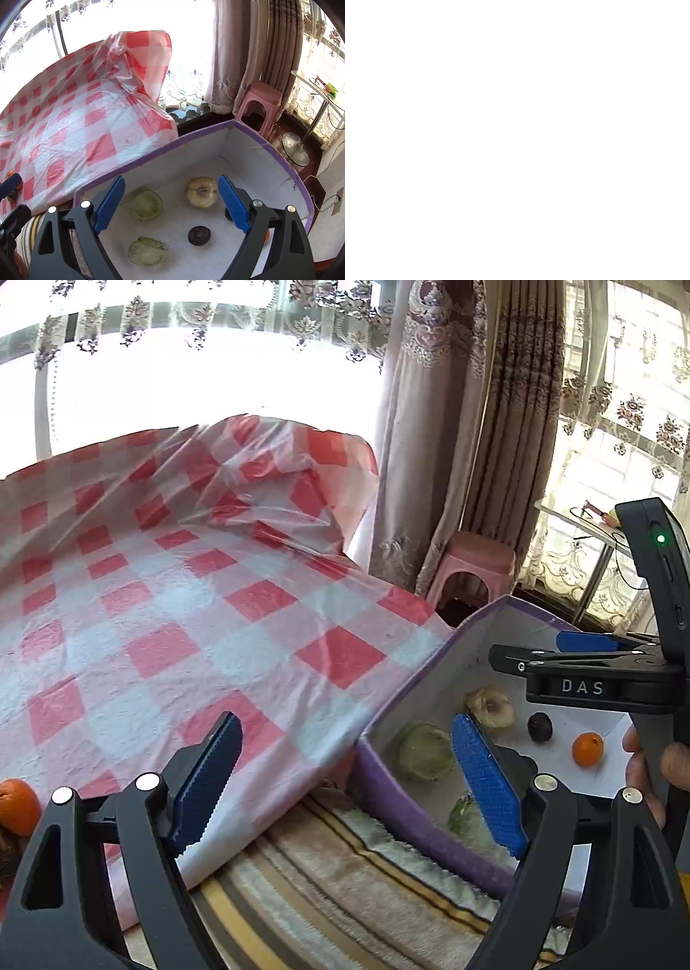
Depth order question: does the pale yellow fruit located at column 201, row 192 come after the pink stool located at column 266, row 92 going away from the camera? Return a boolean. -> False
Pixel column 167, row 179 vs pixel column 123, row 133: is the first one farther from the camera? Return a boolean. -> True
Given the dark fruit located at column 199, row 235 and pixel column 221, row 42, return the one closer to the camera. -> dark fruit located at column 199, row 235
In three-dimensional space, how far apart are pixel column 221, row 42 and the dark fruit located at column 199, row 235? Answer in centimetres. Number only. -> 98.0
